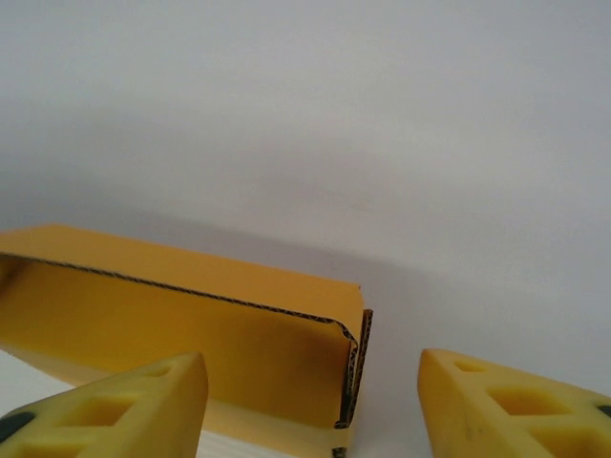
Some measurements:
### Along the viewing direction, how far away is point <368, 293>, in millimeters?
239 mm

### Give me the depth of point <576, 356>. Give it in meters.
0.211 m

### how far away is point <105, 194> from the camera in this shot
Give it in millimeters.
296 mm

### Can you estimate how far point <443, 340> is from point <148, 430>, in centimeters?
19.4 cm

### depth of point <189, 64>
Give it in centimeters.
37.2 cm

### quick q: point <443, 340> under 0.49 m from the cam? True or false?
true

